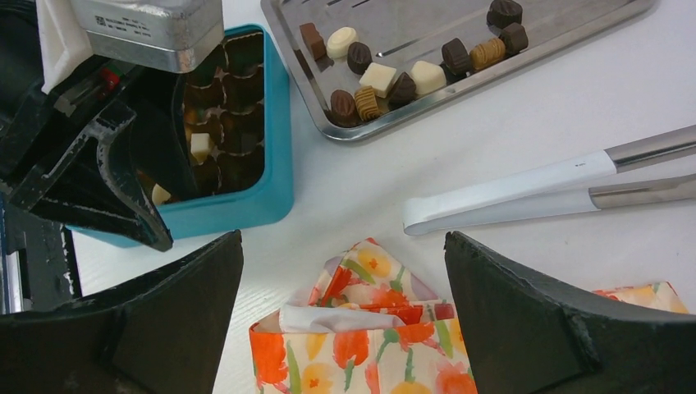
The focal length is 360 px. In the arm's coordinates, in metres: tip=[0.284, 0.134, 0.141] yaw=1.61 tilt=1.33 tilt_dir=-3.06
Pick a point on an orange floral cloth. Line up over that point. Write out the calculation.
Orange floral cloth: at (369, 328)
Going straight down, the gripper lands at: (370, 290)
Offset right in the picture ≈ 0.001 m
Offset up in the picture ≈ -0.029 m
Picture right, in the arm's axes = (cos(yaw), sin(yaw)) = (cos(1.61), sin(1.61)) = (-0.039, 0.999)
Picture up, in the arm's axes = (-sin(yaw), cos(yaw)) = (-0.999, -0.039)
Move = offset right × picture right + offset up × picture up = 0.001 × (-0.039, 0.999) + (-0.029) × (-0.999, -0.039) = (0.029, 0.002) m
New position = tip + move = (0.284, 0.134) + (0.029, 0.002) = (0.313, 0.136) m
Length of the move = √(0.029² + 0.002²) = 0.029 m
Lined up before moving (within 0.02 m)? 0.029 ≥ 0.02, so no
